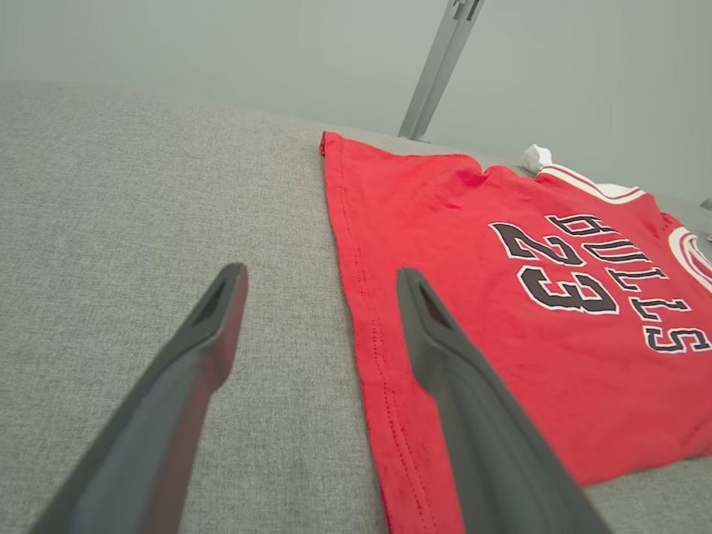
In this picture, how far from the camera is the hem located at <357, 300>? Round it.
Seen from the camera, the hem located at <357, 300> lies at a depth of 9 inches.
In this picture, how far from the camera is pixel <418, 207>? Round it.
Seen from the camera, pixel <418, 207> lies at a depth of 12 inches.
In this picture, how far from the camera is pixel <103, 282>? Round it.
Seen from the camera, pixel <103, 282> lies at a depth of 7 inches.
In this picture, how far from the camera is pixel <15, 296>? Round it.
Seen from the camera, pixel <15, 296> lies at a depth of 7 inches.
In this picture, how far from the camera is pixel <21, 310>? Round it.
Seen from the camera, pixel <21, 310> lies at a depth of 6 inches.
In this picture, how far from the camera is pixel <581, 190>? Round it.
Seen from the camera, pixel <581, 190> lies at a depth of 17 inches.
